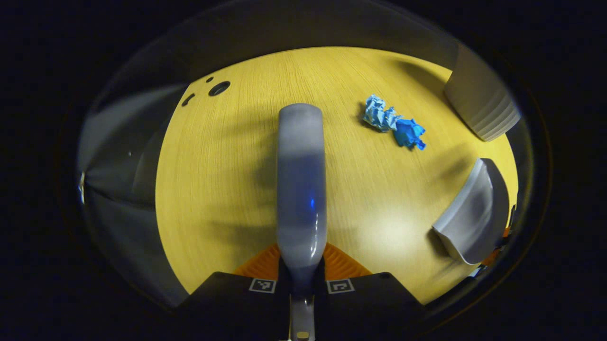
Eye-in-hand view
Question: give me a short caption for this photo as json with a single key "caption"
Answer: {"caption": "a gripper holding a grey object over a yellow wooden table with crumpled blue scraps"}

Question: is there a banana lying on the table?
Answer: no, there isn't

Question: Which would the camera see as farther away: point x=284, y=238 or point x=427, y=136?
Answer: Point x=427, y=136.

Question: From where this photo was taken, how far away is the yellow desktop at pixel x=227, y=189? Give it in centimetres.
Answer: 17.5cm.

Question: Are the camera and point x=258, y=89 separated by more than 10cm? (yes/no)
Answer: Yes.

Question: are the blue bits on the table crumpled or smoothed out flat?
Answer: they're crumpled up.

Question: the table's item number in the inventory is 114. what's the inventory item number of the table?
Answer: it's 114

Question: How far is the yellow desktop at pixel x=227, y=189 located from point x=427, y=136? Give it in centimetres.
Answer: 30.8cm.

